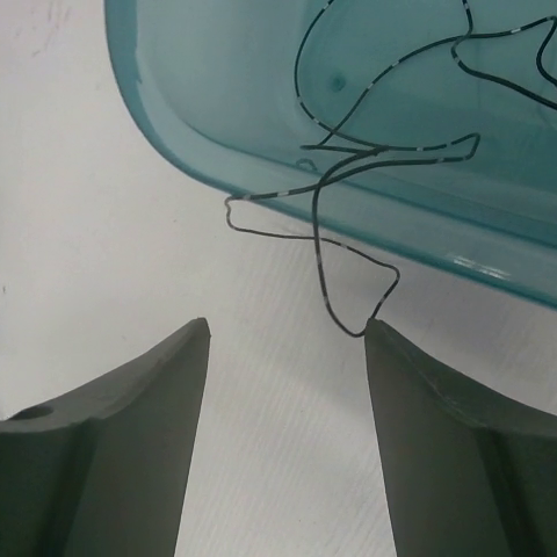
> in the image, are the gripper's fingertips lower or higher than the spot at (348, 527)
higher
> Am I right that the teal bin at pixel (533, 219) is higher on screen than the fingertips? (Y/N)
Y
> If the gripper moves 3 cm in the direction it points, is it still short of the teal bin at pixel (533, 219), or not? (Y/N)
Y
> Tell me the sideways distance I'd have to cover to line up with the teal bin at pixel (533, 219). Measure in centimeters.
right by 9.7
